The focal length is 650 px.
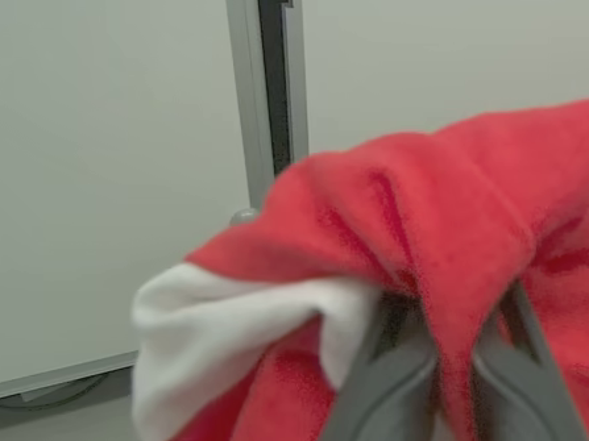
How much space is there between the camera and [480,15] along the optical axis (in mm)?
744

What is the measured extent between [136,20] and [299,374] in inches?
25.33

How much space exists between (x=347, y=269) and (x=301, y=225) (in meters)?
0.01

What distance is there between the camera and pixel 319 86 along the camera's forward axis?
744 mm

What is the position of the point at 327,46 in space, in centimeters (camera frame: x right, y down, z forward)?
(3.6, -19.2, 72.6)

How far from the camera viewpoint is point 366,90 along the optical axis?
759mm

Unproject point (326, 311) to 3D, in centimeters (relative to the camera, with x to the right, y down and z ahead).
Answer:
(0.4, 1.2, 8.6)

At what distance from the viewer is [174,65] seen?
70.2 cm

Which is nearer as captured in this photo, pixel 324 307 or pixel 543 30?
pixel 324 307

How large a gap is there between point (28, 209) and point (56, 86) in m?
0.13

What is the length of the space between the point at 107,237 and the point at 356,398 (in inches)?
28.48

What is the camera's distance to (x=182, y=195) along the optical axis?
2.509 ft

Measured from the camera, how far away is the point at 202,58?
705 mm

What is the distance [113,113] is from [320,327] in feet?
2.16

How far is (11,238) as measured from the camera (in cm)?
74.3

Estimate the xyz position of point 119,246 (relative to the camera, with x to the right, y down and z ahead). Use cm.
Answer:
(-18.6, 2.9, 77.5)

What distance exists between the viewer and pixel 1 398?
2.689 ft

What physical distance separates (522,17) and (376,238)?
0.76 m

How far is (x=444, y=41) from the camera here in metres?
0.75
